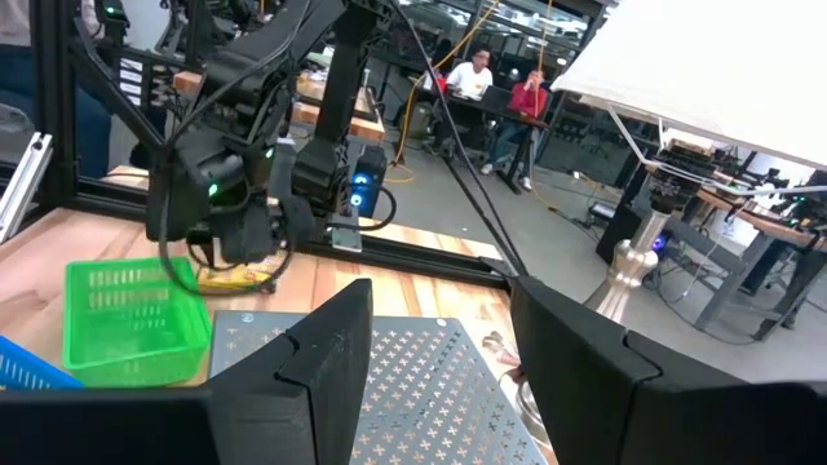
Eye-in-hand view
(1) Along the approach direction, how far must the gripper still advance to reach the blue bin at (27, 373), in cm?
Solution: The fingertips would come level with the blue bin at (27, 373) after a forward move of 15.6 centimeters.
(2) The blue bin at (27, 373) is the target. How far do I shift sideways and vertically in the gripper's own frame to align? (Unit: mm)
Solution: To center the blue bin at (27, 373) on the tool axis, the gripper moves 294 millimeters to the left and 153 millimeters down.
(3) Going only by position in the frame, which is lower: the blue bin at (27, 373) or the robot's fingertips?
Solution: The blue bin at (27, 373) is lower in the frame.
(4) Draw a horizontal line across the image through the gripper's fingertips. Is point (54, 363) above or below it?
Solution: Point (54, 363) appears below the gripper's fingertips in the image.
